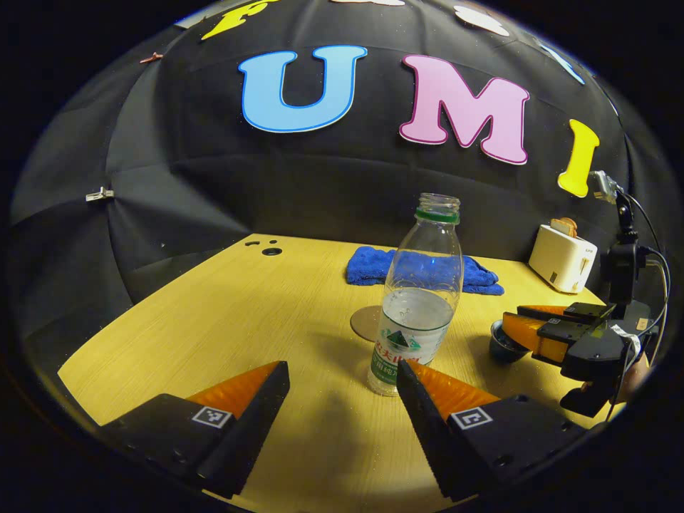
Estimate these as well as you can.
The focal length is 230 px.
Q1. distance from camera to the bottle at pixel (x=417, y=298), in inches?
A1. 5.9

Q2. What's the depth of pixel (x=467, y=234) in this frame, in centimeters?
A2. 57.3

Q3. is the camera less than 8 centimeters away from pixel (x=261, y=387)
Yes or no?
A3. No.

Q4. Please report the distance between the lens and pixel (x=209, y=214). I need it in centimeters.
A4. 63.2

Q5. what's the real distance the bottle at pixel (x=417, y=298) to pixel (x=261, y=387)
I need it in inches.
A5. 4.7

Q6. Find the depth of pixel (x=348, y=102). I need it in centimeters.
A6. 42.3

